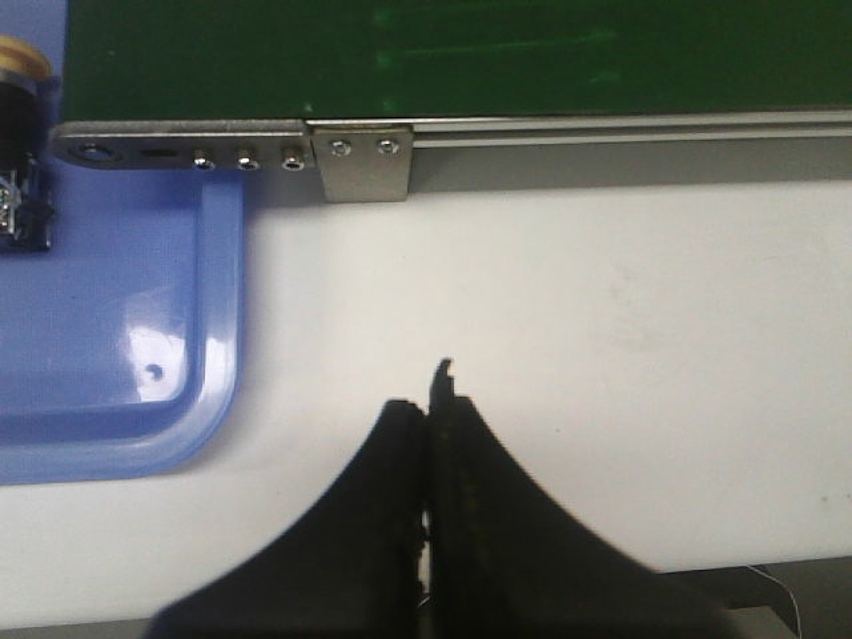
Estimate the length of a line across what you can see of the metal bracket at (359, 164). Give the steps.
True size: about 3.4 cm
Edge pixels: (317, 164), (410, 164)
Size in the image = 410 - 317 = 93 px
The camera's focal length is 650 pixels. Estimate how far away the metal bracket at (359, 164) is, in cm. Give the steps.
Depth = focal length * true size / size in the image = 650 * 3.4 / 93 = 23.8 cm
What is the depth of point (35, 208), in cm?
25.1
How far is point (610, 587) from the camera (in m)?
0.060
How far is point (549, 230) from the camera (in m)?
0.285
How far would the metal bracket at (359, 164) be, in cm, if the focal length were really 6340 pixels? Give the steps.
Depth = focal length * true size / size in the image = 6340 * 3.4 / 93 = 231.8 cm
